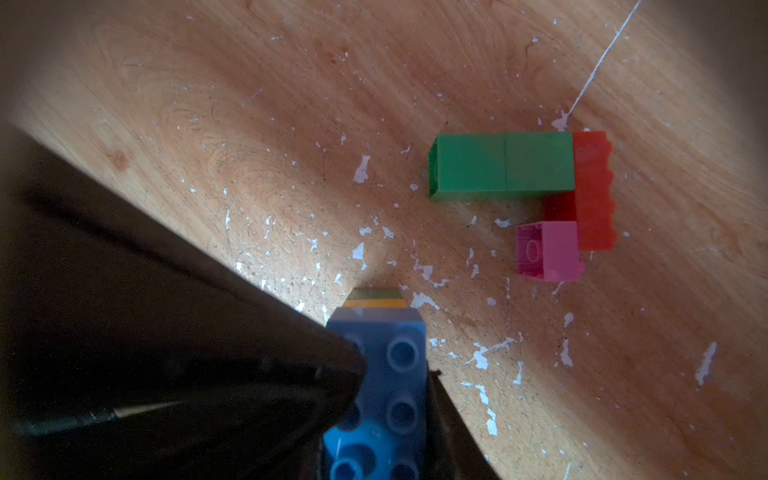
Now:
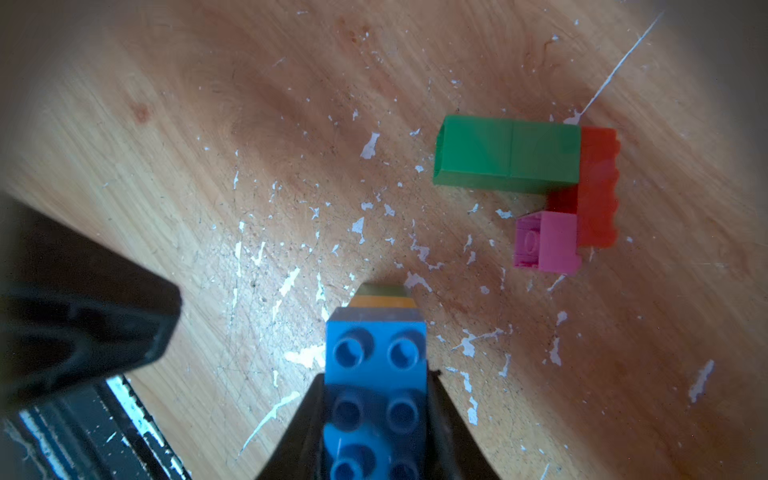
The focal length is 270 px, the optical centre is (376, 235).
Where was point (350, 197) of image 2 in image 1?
[347, 223]
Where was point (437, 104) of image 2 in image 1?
[425, 119]
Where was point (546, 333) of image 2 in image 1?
[555, 336]
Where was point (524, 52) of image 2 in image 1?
[506, 57]
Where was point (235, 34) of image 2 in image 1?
[208, 67]
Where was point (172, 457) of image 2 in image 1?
out of view
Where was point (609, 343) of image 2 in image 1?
[616, 338]
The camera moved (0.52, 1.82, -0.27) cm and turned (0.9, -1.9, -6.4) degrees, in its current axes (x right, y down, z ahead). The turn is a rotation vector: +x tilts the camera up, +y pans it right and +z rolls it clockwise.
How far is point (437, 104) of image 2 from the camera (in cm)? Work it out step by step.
Match in image 1: (425, 119)
Lens distortion: small, but non-square pixels can throw off triangulation
Depth ≈ 18.7 cm
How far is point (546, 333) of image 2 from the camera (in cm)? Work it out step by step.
Match in image 1: (555, 336)
Lens distortion: small
Without the rotation = (555, 336) rotated by (-0.9, 1.9, 6.4) degrees = (556, 364)
Disparity in y = 364 - 333 = 31 px
Pixels from centre = 364 - 235 = 129 px
Depth = (focal length * move down - pixels from centre * move ahead) / disparity = (270 * 1.82 - 129 * (-0.27)) / 31 = (491.4 - (-34.83)) / 31 = 526.23 / 31 = 17.0 cm
